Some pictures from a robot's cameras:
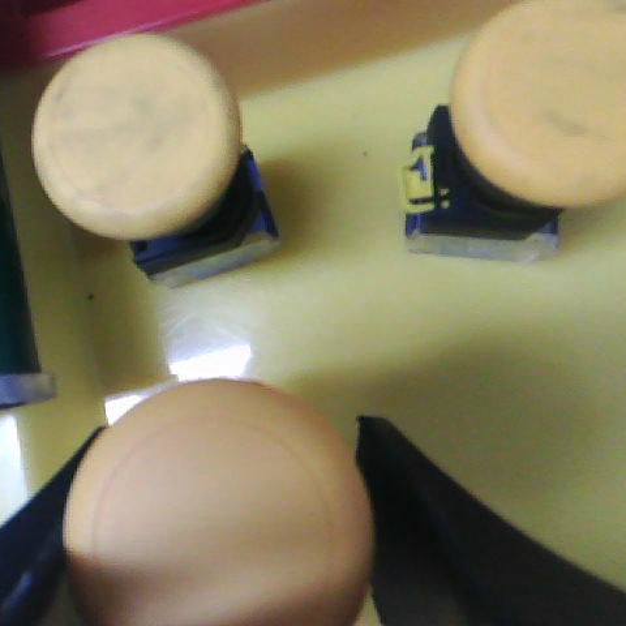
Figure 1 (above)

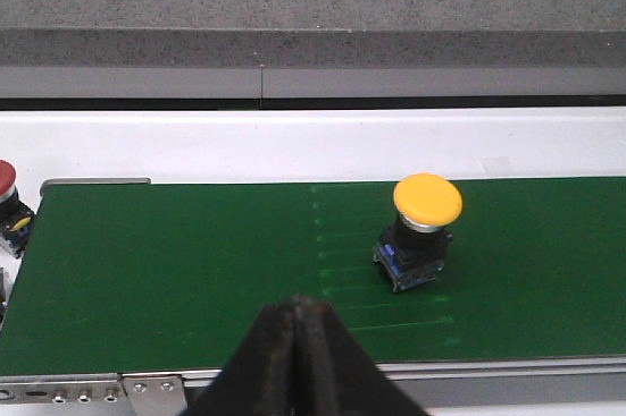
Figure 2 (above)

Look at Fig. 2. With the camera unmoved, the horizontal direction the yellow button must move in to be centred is left.
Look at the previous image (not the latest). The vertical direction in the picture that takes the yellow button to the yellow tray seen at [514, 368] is down.
